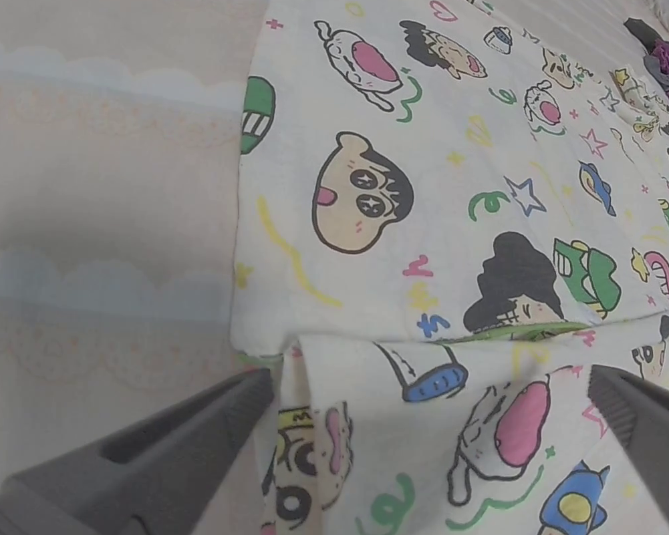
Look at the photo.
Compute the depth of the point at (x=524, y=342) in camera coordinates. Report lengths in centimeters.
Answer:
11.7 centimeters.
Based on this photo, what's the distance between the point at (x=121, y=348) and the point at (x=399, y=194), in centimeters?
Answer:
10.5 centimeters.
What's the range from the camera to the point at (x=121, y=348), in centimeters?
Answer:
9.5 centimeters.
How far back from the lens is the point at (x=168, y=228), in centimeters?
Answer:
10.8 centimeters.
